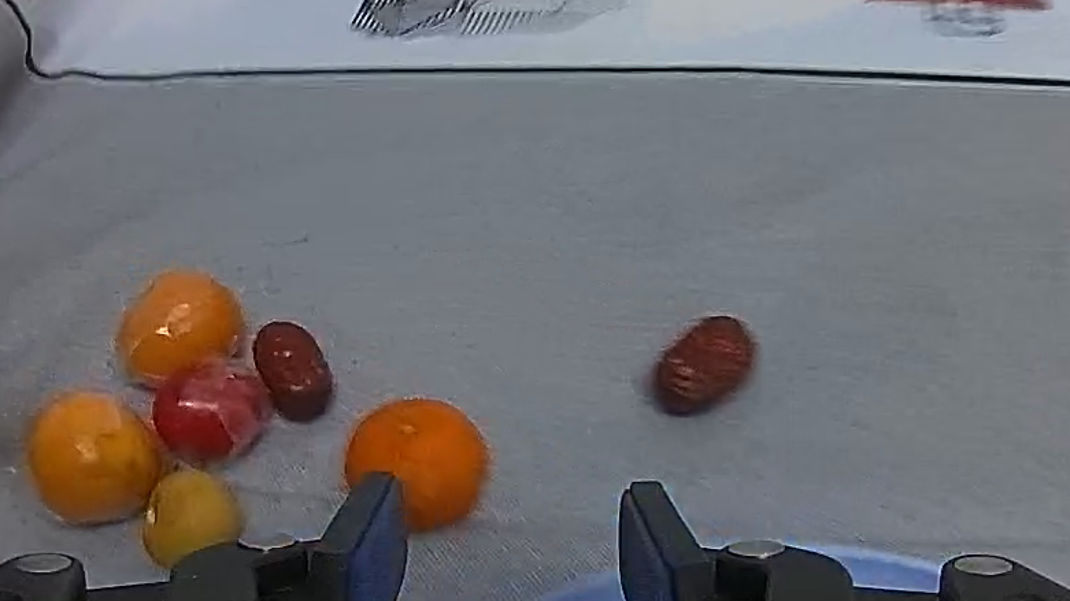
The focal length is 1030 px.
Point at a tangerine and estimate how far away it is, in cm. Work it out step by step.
Location: (426, 446)
Endpoints: (363, 419), (477, 499)
Apparent span = √((477 − 363)² + (499 − 419)²) = 139 px
Actual span ≈ 3.8 cm
Distance from the camera = focal length × actual span / apparent span = 1030 × 3.8 / 139 = 28.2 cm
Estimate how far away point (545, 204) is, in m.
0.363
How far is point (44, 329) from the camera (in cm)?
34.9
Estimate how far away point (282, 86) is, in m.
0.443
